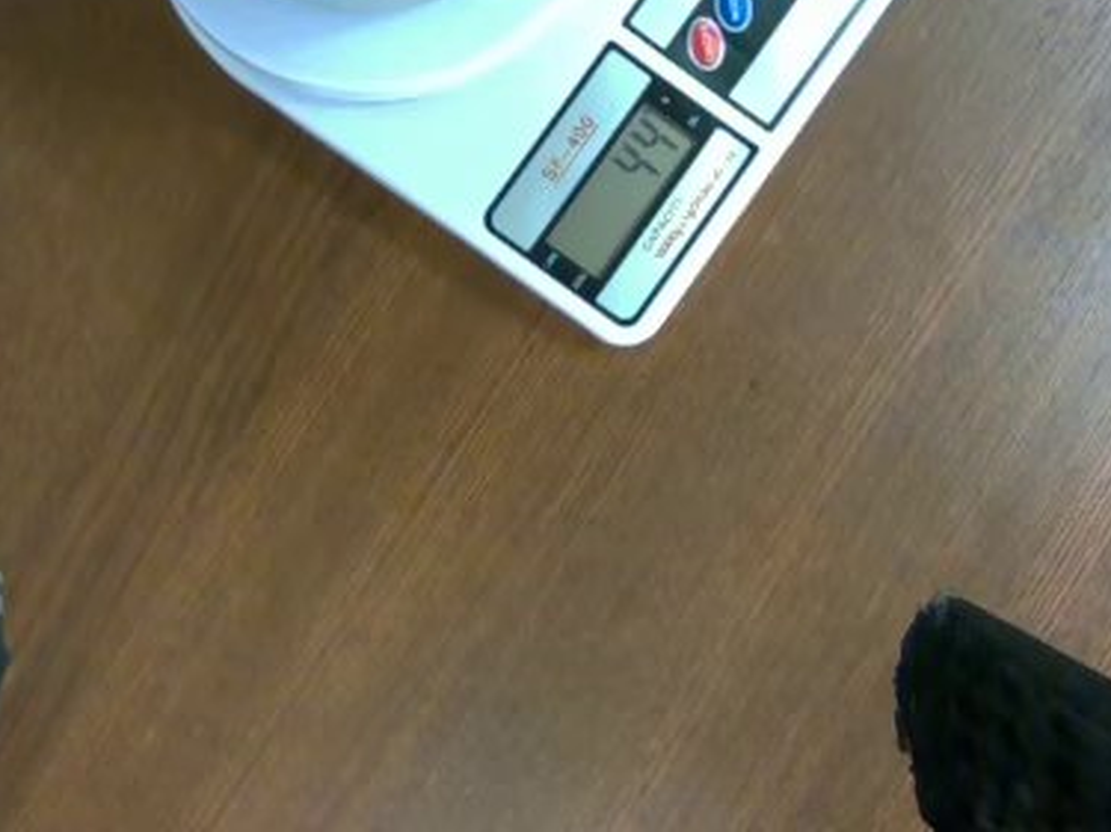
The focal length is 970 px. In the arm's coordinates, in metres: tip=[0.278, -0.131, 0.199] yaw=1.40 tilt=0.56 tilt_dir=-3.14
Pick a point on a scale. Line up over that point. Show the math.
Scale: pixel (573, 105)
Going straight down, the gripper lands at: (533, 473)
Offset right in the image ≈ 0.011 m
Offset up in the image ≈ 0.111 m
Image right, in the arm's axes = (cos(yaw), sin(yaw)) = (cos(1.40), sin(1.40)) = (0.170, 0.985)
Image up, in the arm's axes = (-sin(yaw), cos(yaw)) = (-0.985, 0.170)
Move = offset right × image right + offset up × image up = 0.011 × (0.170, 0.985) + 0.111 × (-0.985, 0.170) = (-0.107, 0.030) m
Target = tip + move = (0.278, -0.131) + (-0.107, 0.030) = (0.171, -0.101) m
Distance to move = √((-0.107)² + 0.030²) = 0.111 m
Already lined up (within 0.02 m)? 0.111 ≥ 0.02, so no
